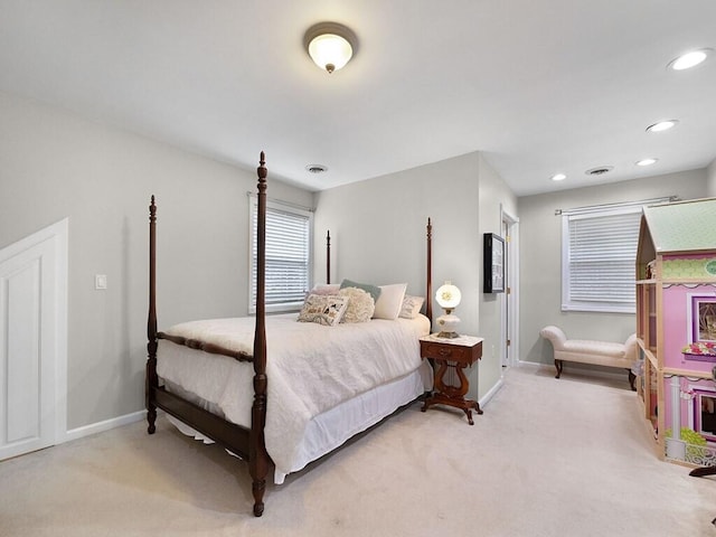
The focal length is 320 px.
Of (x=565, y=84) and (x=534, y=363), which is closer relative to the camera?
(x=565, y=84)

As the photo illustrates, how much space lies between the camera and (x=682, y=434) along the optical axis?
2.21 metres

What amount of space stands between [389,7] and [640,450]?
3333 mm

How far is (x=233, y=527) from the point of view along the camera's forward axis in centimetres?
161

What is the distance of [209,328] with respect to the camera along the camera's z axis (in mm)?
2320

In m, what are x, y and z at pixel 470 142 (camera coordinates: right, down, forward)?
(1.06, -1.19, 3.06)

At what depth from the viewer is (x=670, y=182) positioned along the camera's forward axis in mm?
3838

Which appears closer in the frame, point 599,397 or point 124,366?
point 124,366

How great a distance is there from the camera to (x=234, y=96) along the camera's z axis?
2.32 metres

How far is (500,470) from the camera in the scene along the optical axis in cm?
211

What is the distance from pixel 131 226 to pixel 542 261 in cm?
503

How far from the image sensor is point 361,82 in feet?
7.00

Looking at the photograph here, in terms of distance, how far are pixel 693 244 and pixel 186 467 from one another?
3692 millimetres

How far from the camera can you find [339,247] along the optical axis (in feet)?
14.5

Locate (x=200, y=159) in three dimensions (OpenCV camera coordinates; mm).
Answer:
(-1626, -1128, 3348)

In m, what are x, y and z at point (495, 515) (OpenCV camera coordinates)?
(0.72, 1.30, 1.70)

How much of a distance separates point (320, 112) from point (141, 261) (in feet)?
6.72

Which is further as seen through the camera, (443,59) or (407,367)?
(407,367)

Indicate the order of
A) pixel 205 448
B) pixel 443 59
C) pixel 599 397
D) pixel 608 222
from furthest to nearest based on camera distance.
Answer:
pixel 608 222
pixel 599 397
pixel 205 448
pixel 443 59

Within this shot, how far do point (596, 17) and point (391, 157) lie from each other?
2011 mm

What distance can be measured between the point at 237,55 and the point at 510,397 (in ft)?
12.7

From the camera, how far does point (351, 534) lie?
157cm

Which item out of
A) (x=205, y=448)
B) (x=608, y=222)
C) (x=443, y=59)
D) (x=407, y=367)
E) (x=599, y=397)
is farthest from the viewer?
(x=608, y=222)
